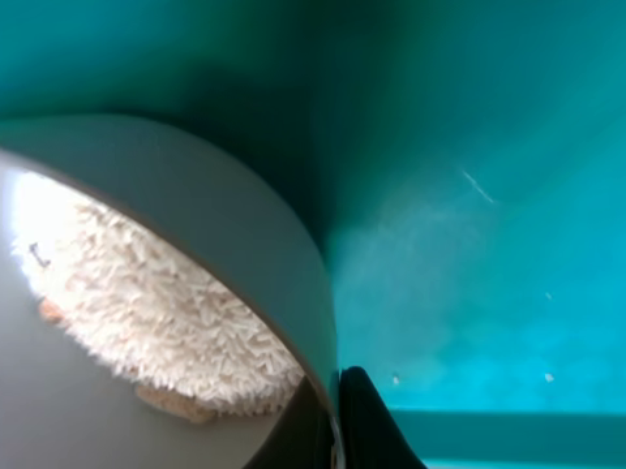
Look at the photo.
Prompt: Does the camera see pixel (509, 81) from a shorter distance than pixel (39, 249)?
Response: Yes.

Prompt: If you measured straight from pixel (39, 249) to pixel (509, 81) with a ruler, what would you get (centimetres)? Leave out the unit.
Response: 13.6

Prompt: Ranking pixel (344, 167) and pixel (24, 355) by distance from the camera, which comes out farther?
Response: pixel (24, 355)

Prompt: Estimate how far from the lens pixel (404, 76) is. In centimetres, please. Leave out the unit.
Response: 9.1

